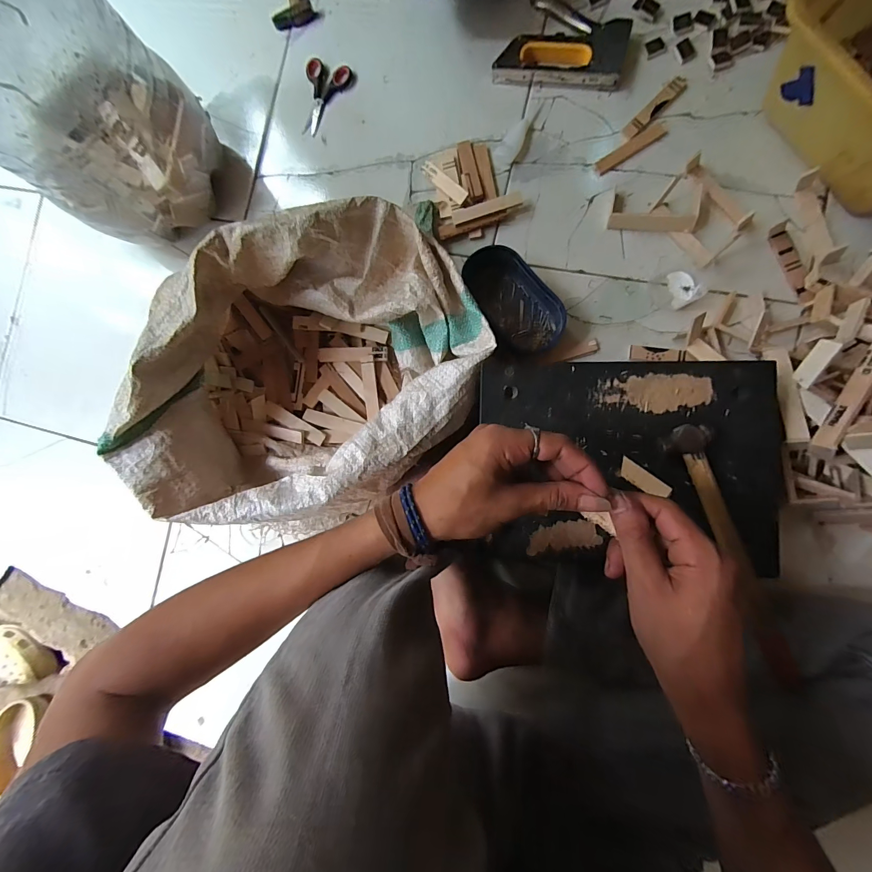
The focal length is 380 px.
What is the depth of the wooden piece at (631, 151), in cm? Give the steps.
Opposite edges: (595, 171), (665, 126)
True size ≈ 11.4 cm
Size in the image = √((665 − 595)² + (171 − 126)²) = 83 px
Distance = focal length × true size ÷ size in the image = 380 × 11.4 ÷ 83 = 52.2 cm
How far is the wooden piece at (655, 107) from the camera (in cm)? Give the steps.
Opposite edges: (684, 78), (625, 137)
True size ≈ 11.3 cm
Size in the image = √((684 − 625)² + (137 − 78)²) = 83 px
Distance = focal length × true size ÷ size in the image = 380 × 11.3 ÷ 83 = 51.7 cm
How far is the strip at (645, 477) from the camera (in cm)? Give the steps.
Opposite edges: (621, 464), (669, 497)
True size ≈ 5.7 cm
Size in the image = √((669 − 621)² + (497 − 464)²) = 58 px
Distance = focal length × true size ÷ size in the image = 380 × 5.7 ÷ 58 = 37.3 cm
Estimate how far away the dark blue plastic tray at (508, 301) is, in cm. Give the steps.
Opposite edges: (486, 246), (544, 353)
True size ≈ 16.6 cm
Size in the image = √((544 − 486)² + (353 − 246)²) = 122 px
Distance = focal length × true size ÷ size in the image = 380 × 16.6 ÷ 122 = 51.7 cm
